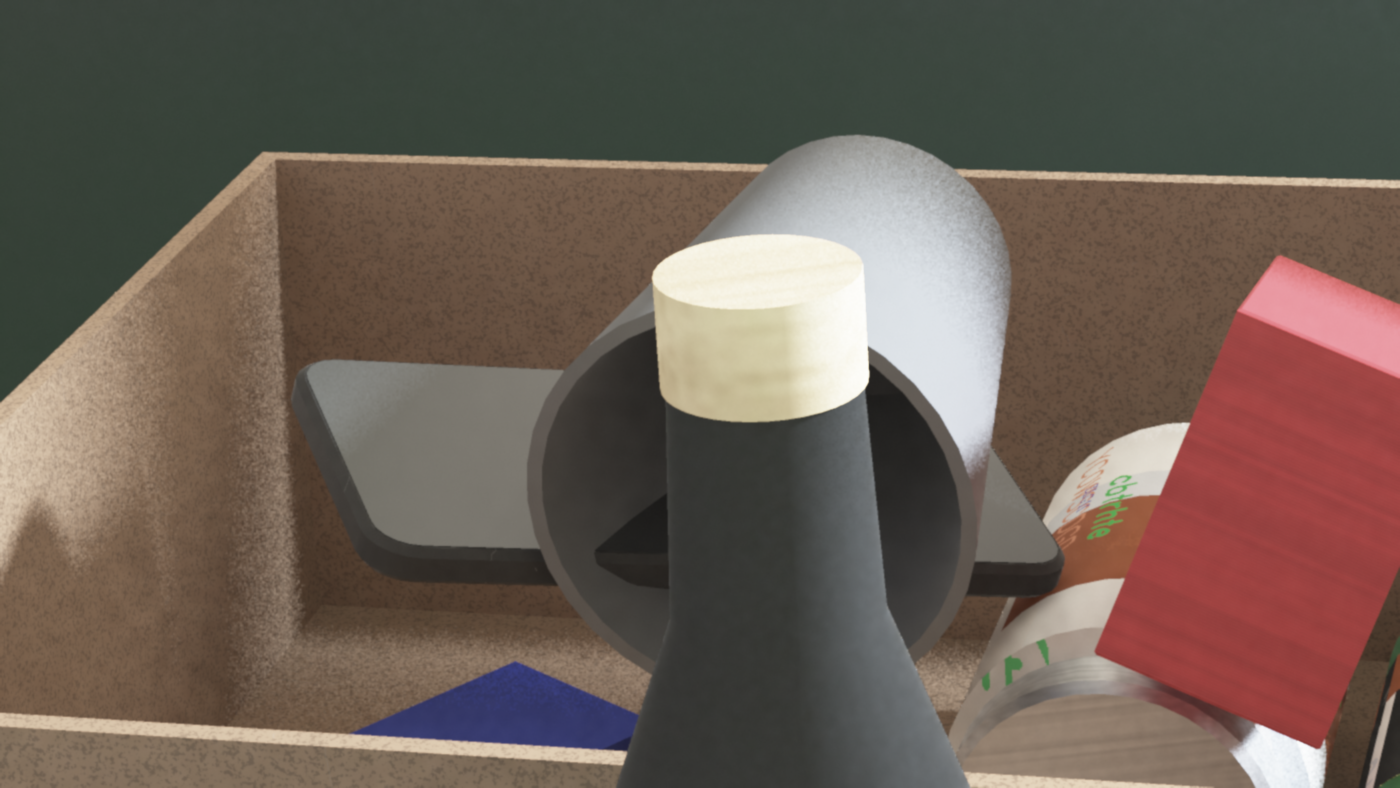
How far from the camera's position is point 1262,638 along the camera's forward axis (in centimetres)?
76.7

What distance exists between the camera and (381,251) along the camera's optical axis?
1.021 m

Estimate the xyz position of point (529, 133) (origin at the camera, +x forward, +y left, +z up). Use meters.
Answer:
(1.411, 0.056, 0.086)

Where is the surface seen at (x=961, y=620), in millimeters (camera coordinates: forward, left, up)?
(1019, -62, -54)

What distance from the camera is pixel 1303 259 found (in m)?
0.963

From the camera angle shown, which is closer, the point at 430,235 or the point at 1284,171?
the point at 430,235

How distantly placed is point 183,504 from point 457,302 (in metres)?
0.091

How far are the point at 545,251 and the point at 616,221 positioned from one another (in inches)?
0.78

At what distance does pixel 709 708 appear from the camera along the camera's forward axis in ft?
2.027

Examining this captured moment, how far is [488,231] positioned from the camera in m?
1.012

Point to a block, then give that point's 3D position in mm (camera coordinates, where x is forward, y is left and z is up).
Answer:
[1275,512], at (764, -103, -21)

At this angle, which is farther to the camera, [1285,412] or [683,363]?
[1285,412]

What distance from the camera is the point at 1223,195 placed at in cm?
96.2

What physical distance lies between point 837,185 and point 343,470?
11.4 centimetres

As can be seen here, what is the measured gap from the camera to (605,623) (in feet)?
2.714

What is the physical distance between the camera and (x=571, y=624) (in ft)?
3.421

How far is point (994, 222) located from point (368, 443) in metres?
0.139
